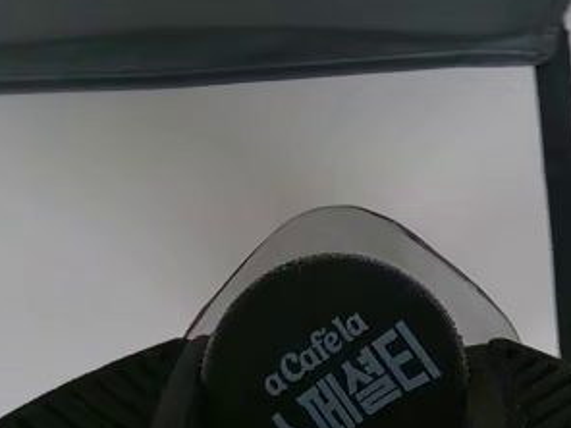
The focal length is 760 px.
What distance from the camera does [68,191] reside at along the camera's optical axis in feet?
1.17

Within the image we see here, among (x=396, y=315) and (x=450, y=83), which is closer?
(x=396, y=315)

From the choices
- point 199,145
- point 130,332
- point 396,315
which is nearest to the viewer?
point 396,315

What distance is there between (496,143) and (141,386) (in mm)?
275

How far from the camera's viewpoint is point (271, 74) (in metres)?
0.36

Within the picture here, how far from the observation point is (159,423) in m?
0.10

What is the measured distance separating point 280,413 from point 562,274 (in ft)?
0.84

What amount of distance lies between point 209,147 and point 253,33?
0.183 ft

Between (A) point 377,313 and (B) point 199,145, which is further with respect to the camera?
(B) point 199,145

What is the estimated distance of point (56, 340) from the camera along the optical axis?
1.100 ft

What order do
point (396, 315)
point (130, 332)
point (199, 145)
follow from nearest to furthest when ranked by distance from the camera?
point (396, 315), point (130, 332), point (199, 145)

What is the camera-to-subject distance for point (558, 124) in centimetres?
34.8

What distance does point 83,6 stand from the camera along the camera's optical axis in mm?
310

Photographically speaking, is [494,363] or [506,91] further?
[506,91]

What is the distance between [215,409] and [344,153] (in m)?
0.25

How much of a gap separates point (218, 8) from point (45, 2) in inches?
2.50

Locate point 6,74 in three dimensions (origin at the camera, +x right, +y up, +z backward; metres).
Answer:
(-0.119, 0.059, -0.359)

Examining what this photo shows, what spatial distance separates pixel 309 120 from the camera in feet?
1.17

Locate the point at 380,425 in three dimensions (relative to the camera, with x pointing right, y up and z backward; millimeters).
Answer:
(13, -29, -100)

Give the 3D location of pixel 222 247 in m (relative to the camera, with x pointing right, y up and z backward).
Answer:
(-0.027, -0.015, -0.342)

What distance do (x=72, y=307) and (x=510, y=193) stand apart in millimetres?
200

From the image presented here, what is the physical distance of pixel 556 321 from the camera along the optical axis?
1.051 ft

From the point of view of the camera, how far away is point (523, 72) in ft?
1.17
